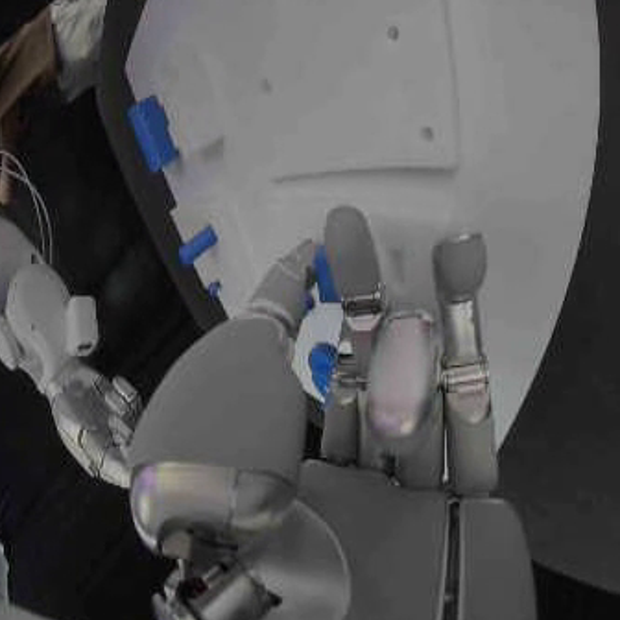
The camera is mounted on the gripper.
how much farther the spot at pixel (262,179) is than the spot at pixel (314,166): 3 cm
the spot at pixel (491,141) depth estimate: 7 cm
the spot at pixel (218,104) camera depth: 14 cm
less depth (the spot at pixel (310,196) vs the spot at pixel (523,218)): The spot at pixel (523,218)
